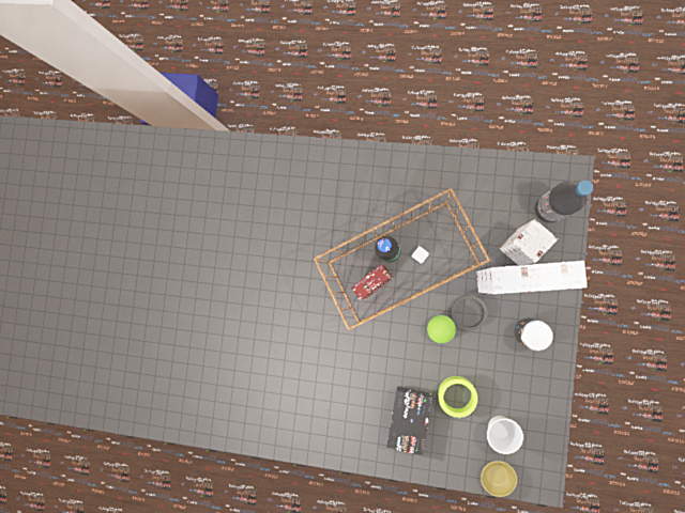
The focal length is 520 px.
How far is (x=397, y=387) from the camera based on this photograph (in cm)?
138.9

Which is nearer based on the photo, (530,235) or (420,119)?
(530,235)

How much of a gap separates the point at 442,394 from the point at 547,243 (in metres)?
0.468

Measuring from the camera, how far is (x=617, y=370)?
6.932 ft

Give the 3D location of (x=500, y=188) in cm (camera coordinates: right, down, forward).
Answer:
(42.4, -18.2, 139.6)

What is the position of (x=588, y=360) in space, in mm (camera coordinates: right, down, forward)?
(1006, 428, 2131)

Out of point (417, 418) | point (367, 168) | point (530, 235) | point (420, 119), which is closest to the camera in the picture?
point (530, 235)

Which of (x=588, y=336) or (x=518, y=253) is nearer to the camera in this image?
(x=518, y=253)

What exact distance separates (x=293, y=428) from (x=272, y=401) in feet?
0.309

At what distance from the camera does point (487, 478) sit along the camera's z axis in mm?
1353

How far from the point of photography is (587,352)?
2.134 metres

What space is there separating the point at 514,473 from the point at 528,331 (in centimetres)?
37.9

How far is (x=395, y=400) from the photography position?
1347 mm

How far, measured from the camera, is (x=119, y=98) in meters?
1.752

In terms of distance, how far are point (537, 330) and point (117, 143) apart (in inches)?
51.23

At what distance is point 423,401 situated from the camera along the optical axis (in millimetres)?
1337

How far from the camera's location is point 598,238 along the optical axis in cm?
215.1

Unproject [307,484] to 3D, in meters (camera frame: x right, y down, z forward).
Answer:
(-0.152, 0.998, 2.271)

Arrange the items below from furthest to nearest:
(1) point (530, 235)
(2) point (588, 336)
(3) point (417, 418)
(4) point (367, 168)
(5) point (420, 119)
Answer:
1. (5) point (420, 119)
2. (2) point (588, 336)
3. (4) point (367, 168)
4. (3) point (417, 418)
5. (1) point (530, 235)

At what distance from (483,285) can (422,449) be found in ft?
1.471

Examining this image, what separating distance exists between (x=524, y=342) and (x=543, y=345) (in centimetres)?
4.2

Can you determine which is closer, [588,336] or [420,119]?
[588,336]

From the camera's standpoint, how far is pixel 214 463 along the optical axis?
233.7 cm
